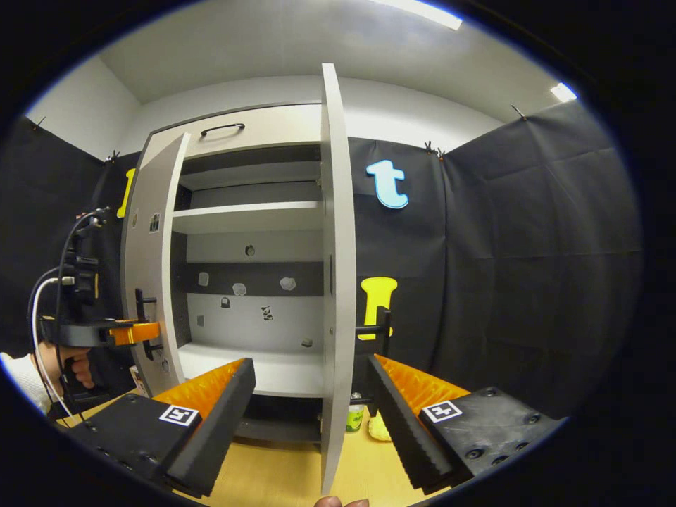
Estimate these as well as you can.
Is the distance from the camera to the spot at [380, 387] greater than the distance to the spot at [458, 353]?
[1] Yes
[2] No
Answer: 2
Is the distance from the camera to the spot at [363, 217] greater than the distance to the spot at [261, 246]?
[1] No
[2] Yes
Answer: 2
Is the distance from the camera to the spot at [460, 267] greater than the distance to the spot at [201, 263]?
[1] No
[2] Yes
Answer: 2
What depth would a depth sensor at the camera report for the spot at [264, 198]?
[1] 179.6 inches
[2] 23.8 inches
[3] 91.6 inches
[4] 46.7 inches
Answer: 2
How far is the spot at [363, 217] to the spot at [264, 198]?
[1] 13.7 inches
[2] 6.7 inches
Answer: 1
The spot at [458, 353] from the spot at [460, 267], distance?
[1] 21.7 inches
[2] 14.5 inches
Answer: 2
